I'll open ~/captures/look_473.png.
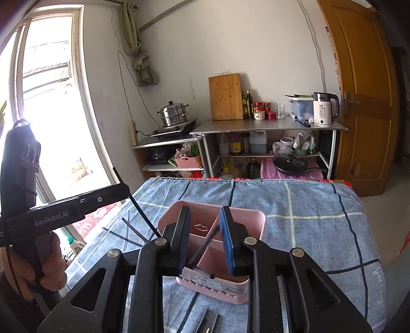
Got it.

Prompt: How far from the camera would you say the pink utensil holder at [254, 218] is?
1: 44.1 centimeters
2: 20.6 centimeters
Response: 2: 20.6 centimeters

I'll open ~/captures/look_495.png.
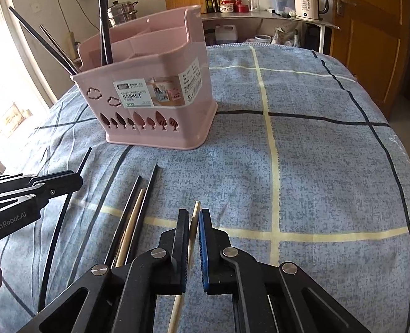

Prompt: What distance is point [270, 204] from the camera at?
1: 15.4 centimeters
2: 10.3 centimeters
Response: 1: 15.4 centimeters

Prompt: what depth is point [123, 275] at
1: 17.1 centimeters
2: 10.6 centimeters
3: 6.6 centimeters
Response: 3: 6.6 centimeters

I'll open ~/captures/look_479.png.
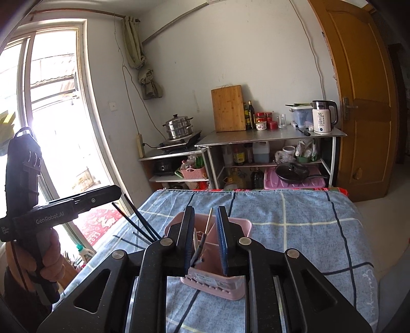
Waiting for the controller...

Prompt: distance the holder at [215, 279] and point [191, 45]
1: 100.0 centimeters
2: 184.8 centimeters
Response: 2: 184.8 centimeters

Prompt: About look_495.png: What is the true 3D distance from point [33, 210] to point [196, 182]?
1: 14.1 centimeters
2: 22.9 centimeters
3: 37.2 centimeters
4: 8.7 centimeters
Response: 1: 14.1 centimeters

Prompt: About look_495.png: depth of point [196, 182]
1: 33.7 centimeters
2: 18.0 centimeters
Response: 2: 18.0 centimeters

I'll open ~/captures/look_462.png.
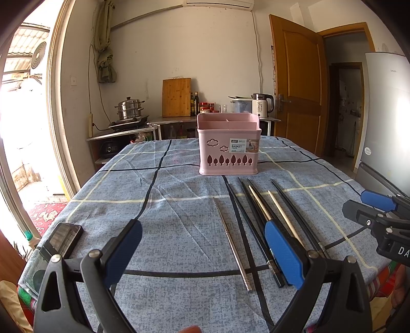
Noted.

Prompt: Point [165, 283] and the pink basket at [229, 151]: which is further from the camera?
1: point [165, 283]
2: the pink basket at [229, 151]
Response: 2: the pink basket at [229, 151]

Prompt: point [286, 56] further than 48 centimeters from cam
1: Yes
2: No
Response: 1: Yes

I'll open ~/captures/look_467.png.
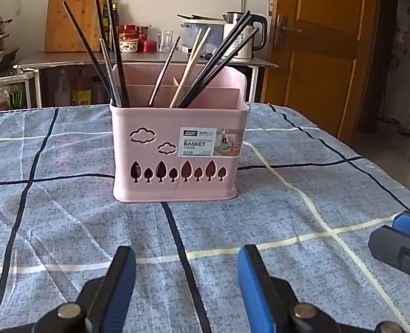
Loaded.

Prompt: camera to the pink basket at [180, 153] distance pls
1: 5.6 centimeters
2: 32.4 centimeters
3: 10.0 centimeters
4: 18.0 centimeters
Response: 2: 32.4 centimeters

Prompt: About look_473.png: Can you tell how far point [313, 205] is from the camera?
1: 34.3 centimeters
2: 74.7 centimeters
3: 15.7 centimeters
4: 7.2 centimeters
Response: 1: 34.3 centimeters

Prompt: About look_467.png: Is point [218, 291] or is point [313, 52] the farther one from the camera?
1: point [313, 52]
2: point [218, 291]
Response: 1: point [313, 52]

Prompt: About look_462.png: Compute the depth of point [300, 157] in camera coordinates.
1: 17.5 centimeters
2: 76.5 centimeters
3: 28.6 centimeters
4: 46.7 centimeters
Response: 4: 46.7 centimeters

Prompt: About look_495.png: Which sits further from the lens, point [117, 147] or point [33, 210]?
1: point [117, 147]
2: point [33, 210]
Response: 1: point [117, 147]

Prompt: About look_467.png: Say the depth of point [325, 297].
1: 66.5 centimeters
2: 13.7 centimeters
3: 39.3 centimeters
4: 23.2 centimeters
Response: 4: 23.2 centimeters

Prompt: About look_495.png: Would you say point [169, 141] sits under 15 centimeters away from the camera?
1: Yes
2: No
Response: 2: No

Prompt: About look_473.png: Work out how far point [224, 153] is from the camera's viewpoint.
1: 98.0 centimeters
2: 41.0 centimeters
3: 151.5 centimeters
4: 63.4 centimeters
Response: 3: 151.5 centimeters

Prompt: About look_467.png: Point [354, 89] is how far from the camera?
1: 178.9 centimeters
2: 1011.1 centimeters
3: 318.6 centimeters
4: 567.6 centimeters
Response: 1: 178.9 centimeters

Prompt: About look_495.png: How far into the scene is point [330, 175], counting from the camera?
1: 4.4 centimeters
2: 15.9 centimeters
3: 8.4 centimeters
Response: 2: 15.9 centimeters

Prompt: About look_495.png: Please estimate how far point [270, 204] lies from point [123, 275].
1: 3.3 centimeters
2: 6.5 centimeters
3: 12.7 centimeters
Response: 3: 12.7 centimeters

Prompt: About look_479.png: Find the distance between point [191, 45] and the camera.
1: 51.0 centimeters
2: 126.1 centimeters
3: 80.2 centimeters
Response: 2: 126.1 centimeters

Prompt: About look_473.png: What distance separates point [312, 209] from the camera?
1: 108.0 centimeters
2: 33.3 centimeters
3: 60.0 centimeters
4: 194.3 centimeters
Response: 2: 33.3 centimeters

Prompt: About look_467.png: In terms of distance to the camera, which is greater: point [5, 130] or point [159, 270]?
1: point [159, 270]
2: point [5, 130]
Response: 2: point [5, 130]

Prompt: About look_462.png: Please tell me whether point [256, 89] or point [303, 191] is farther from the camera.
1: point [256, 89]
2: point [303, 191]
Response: 1: point [256, 89]

